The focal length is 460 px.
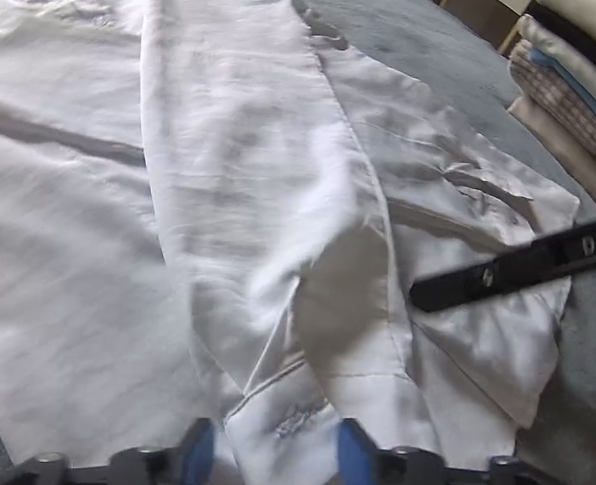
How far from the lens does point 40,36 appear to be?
29.5cm

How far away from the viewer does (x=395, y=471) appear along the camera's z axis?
9.5 centimetres

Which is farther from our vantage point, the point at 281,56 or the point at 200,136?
the point at 281,56

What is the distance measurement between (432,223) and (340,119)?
0.102m

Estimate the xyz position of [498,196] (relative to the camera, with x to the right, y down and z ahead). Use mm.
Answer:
(162, -42, 351)

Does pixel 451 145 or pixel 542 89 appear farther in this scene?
pixel 542 89

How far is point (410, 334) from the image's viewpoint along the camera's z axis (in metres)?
0.216

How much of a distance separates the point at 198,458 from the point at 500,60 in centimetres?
85.7

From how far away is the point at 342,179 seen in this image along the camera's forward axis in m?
0.277

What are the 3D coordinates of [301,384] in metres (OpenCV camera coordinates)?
(0.001, 0.056, 0.178)

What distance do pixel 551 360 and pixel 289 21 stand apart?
373mm

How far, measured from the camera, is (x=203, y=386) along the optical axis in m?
0.172

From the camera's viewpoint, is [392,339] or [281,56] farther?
[281,56]

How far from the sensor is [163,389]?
16.6 centimetres

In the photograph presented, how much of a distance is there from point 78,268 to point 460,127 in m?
0.348

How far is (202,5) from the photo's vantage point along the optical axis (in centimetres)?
41.3

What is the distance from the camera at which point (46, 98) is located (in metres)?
0.251

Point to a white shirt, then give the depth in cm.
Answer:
(36,176), 20.4 cm
